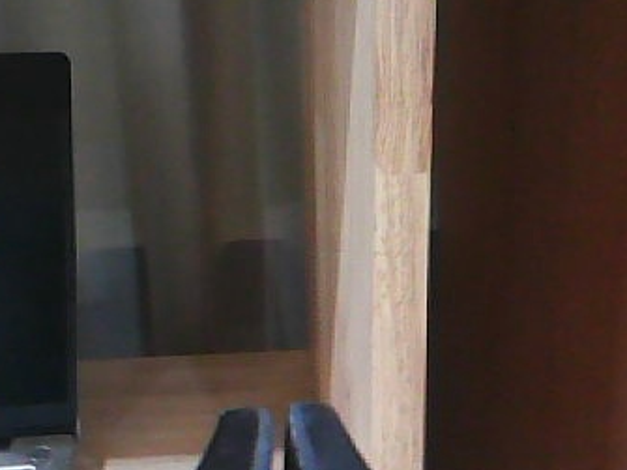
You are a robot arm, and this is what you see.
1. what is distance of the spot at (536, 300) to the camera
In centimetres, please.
53.5
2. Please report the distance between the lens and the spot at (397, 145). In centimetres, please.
27.4
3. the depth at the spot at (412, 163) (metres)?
0.277
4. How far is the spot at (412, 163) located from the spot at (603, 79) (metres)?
0.189
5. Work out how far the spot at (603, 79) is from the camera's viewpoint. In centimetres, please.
42.9
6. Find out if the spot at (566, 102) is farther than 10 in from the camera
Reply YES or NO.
YES
